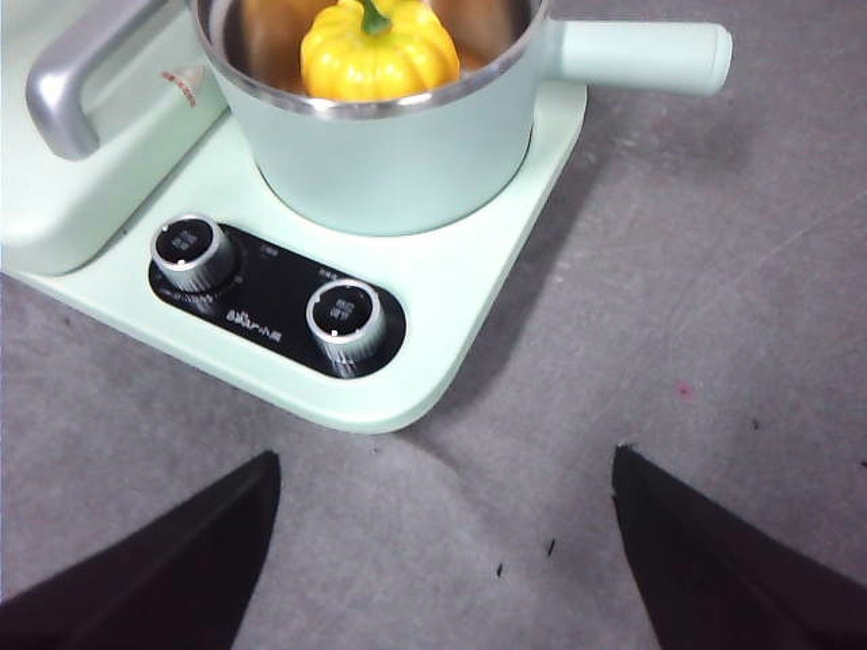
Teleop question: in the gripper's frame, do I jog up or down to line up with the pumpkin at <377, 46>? Go up.
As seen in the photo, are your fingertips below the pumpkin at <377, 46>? Yes.
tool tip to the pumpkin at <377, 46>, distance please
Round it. Estimated at 24 centimetres.
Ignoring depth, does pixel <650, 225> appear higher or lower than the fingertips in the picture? Pixel <650, 225> is higher in the picture.
